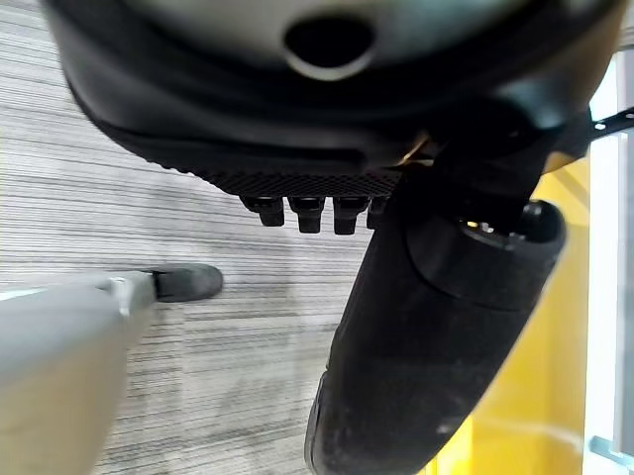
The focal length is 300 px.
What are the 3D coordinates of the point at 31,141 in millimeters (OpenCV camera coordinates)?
(-462, -164, 449)

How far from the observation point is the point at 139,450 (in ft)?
1.65

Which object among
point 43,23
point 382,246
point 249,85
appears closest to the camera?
point 249,85

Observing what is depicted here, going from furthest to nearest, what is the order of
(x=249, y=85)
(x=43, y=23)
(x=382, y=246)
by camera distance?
1. (x=43, y=23)
2. (x=382, y=246)
3. (x=249, y=85)

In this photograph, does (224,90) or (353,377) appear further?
(353,377)

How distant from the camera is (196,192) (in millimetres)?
540

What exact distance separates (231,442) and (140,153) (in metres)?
0.65

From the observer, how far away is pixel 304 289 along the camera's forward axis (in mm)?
624

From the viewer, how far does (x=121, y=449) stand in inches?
19.31

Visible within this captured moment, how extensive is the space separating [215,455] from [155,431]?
4.64 inches

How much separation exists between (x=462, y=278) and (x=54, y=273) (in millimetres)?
605

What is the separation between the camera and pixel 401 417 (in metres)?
0.09

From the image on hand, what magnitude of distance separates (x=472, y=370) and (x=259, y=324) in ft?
1.79

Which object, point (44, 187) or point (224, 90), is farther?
point (44, 187)

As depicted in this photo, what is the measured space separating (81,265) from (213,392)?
12.06 inches

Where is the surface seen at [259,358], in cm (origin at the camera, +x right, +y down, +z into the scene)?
(-14.7, 21.4, 58.5)

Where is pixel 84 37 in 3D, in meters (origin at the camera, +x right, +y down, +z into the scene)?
(-0.037, -0.031, 0.043)

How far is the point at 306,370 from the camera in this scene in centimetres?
62.6

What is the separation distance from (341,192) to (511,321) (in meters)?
0.06

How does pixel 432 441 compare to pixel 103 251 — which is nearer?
pixel 432 441

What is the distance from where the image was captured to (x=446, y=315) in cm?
8.1

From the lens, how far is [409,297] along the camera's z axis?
8.2cm

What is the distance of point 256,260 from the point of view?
581 millimetres
